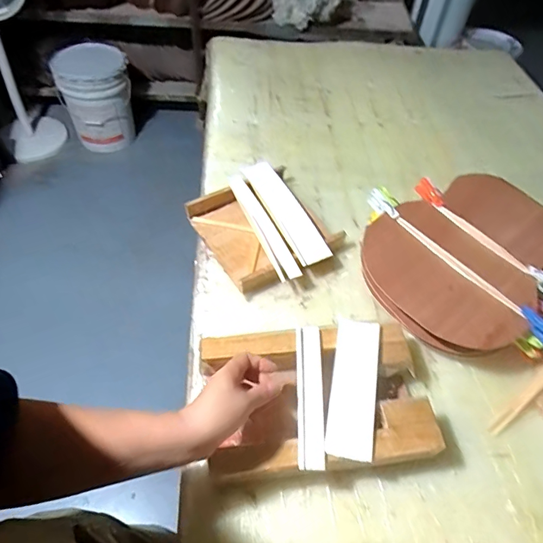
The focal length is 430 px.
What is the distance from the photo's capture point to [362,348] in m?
0.56

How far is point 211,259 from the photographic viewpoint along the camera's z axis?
27.41 inches

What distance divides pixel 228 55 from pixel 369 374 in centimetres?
88.3

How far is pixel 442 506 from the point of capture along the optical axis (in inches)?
19.95

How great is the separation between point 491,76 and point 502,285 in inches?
30.76

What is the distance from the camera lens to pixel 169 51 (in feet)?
6.33

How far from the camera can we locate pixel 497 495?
51.9cm

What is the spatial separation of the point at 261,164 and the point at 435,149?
1.267 feet

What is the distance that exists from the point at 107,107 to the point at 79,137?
0.730 ft

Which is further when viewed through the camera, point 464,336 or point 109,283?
point 109,283

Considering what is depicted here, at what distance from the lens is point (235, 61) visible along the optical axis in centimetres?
105.0

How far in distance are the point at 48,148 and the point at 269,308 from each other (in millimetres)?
1804

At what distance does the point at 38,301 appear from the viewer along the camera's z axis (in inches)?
70.81

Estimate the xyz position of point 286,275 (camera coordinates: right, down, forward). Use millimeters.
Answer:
(24, 6, 652)

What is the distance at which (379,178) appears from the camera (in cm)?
83.3

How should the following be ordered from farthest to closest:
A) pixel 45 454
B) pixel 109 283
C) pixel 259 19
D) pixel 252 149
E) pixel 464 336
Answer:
pixel 109 283 > pixel 259 19 > pixel 252 149 > pixel 464 336 > pixel 45 454

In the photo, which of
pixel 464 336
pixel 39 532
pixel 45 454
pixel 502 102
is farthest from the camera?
pixel 502 102

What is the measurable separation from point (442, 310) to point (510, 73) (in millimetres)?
904

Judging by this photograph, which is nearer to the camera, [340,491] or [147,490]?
[340,491]

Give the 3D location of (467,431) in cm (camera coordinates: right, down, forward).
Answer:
(25.7, 21.0, 56.1)

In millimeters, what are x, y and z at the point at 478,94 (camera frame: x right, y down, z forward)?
(519, -444, 1069)

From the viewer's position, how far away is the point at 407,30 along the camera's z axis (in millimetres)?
1841
